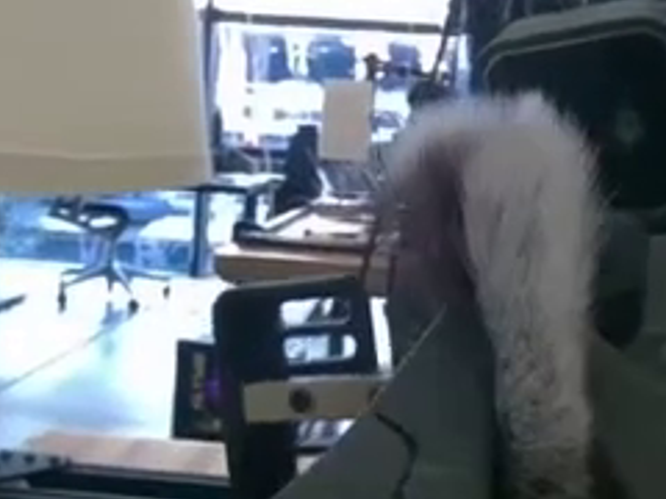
Prompt: How far apart, point to point, are the surface at 470,433 and the surface at 231,256?
A) 0.40 m
B) 1.81 m
C) 0.85 m
Response: B) 1.81 m

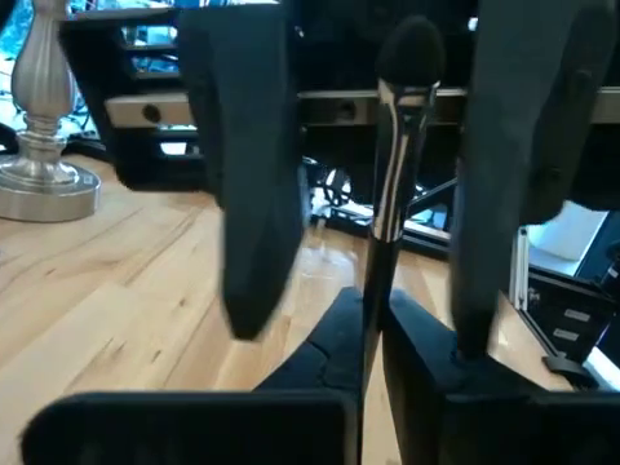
Prompt: How far apart, point to point, are the surface at 69,233 and the surface at 78,155?
A) 0.28 m
B) 0.13 m
C) 0.06 m
Response: A) 0.28 m

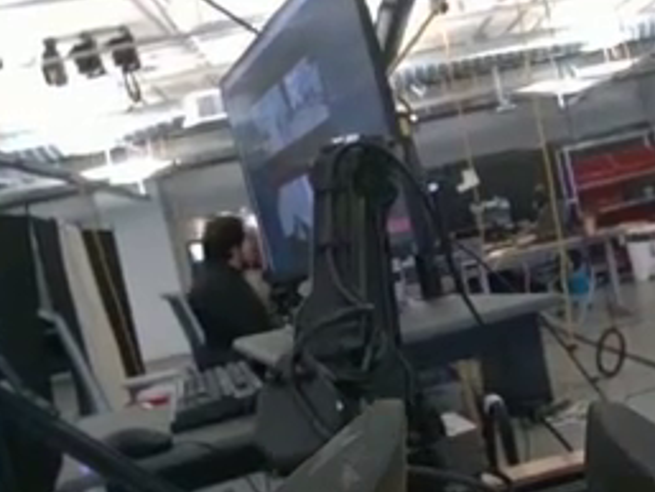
Prompt: How far apart, point to point, are the surface at 100,202 and the surface at 26,409?
A) 8.68 m
B) 1.27 m
C) 4.57 m
D) 2.41 m
Response: C) 4.57 m

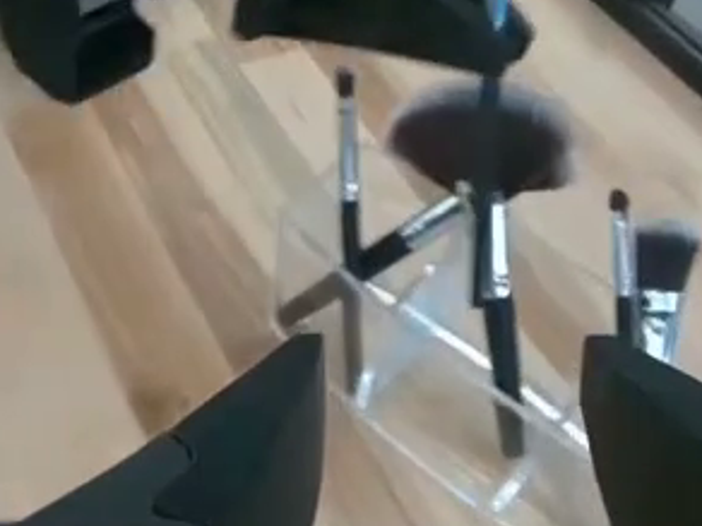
Prompt: How far apart, point to point, are the surface at 193,176 and the surface at 39,99?
A) 0.05 m
B) 0.10 m
Response: B) 0.10 m

